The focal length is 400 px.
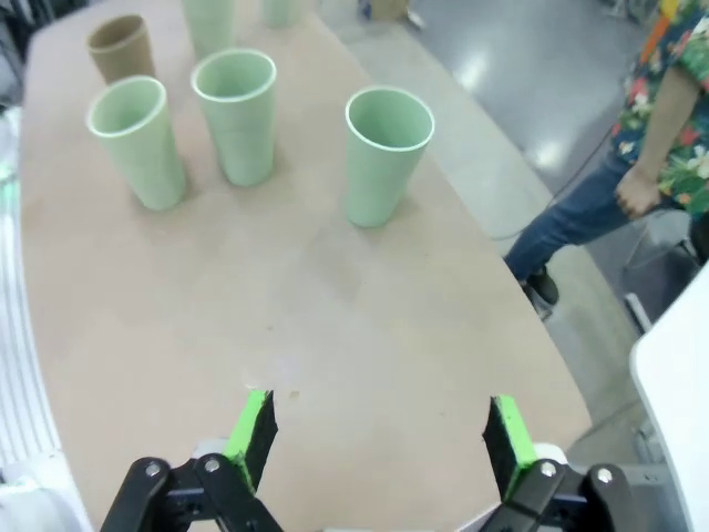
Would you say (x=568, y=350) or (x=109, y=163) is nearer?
(x=109, y=163)

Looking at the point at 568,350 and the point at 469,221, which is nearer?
the point at 469,221

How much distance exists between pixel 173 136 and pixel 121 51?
15.5 cm

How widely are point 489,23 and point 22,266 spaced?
9.967 feet

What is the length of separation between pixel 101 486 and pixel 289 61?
0.680 m

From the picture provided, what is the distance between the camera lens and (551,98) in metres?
2.099

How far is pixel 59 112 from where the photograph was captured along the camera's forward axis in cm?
51.5

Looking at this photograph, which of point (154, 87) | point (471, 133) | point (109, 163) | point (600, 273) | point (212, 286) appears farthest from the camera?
point (471, 133)

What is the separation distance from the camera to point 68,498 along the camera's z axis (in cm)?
42.6

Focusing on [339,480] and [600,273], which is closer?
[339,480]

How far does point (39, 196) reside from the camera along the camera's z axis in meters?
0.454

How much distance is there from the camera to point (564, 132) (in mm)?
1987

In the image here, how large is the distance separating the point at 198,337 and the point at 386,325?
0.213m

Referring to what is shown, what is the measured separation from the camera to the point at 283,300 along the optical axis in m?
0.445

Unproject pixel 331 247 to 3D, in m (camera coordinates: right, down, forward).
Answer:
(-0.027, -0.040, 0.477)

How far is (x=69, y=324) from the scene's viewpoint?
0.398 metres

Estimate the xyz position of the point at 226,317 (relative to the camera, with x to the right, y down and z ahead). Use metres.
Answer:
(-0.144, 0.041, 0.429)

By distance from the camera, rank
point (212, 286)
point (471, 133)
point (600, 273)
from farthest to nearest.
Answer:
point (471, 133) > point (600, 273) > point (212, 286)

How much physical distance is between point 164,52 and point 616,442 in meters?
1.996

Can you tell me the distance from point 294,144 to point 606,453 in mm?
1668

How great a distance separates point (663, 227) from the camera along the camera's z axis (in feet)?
6.013

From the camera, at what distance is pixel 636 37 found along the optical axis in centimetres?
294.5

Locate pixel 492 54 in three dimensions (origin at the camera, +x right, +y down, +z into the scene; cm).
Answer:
(90.2, -146.8, 217.3)
